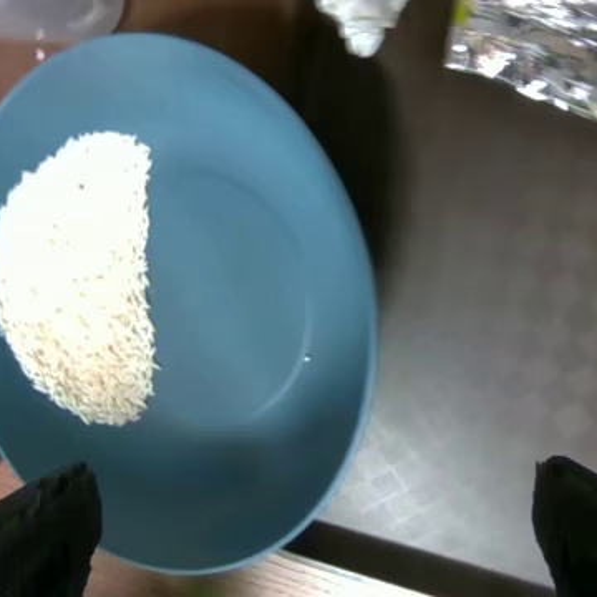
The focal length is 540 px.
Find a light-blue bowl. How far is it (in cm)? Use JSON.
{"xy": [218, 473], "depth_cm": 23.9}
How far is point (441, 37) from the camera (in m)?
0.213
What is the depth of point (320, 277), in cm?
22.3
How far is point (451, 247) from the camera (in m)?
0.228
